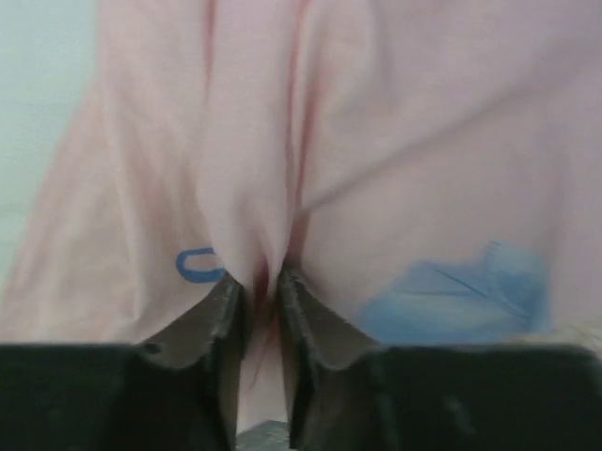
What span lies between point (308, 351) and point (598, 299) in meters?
0.145

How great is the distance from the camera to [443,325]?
0.155 m

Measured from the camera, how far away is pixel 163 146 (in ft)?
0.441

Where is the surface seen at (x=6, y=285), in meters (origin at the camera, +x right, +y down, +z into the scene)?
(-0.102, 0.021, 0.132)

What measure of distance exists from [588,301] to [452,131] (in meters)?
0.084

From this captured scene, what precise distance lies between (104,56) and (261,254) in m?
0.087

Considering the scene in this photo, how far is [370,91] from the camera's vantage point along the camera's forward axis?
0.143 m

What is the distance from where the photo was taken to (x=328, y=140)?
0.142 m

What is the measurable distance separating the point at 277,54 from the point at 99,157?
70 mm

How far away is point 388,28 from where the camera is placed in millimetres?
146

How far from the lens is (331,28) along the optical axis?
14.1cm

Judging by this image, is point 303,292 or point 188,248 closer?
point 303,292

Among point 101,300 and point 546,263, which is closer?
point 101,300

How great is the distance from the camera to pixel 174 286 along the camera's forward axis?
13.7cm

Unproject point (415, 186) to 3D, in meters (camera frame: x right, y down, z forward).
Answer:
(0.040, -0.014, 0.149)

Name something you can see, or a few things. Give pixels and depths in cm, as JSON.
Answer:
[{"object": "pillowcase", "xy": [396, 141], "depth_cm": 14.7}]

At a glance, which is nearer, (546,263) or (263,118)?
(263,118)

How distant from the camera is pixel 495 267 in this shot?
0.156m
